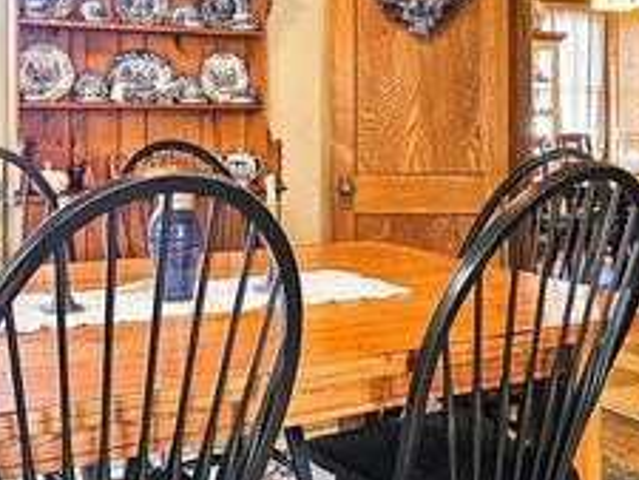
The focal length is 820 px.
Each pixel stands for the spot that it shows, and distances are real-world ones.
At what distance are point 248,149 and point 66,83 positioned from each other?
885 millimetres

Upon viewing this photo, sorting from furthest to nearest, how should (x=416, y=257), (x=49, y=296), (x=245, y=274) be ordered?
(x=416, y=257) → (x=49, y=296) → (x=245, y=274)

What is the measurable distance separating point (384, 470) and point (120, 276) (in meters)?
0.86

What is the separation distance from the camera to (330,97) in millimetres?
3894

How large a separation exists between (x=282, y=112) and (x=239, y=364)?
268cm

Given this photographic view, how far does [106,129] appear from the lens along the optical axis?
3.42 metres

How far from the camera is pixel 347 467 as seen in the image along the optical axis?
169 cm

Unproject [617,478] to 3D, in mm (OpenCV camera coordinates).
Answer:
(963, 779, 2930)

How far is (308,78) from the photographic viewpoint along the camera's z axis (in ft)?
13.1

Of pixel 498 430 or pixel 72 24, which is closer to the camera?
pixel 498 430

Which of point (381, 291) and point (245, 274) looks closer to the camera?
point (245, 274)

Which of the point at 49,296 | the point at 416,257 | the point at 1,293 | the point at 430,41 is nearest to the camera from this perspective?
the point at 1,293

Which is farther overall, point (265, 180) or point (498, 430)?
point (265, 180)

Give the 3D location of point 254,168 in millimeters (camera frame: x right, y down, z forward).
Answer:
(-307, -321, 3626)

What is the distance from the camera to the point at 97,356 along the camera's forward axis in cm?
140

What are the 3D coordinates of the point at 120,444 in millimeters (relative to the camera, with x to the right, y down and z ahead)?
(-304, 305, 1230)

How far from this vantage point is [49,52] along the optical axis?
3.19m

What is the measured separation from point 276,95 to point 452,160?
2.88ft

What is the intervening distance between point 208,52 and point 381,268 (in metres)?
1.74

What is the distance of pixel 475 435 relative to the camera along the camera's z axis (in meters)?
1.45

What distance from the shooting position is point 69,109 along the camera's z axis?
3261 mm

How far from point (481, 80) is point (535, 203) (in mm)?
2622

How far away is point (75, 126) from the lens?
334cm
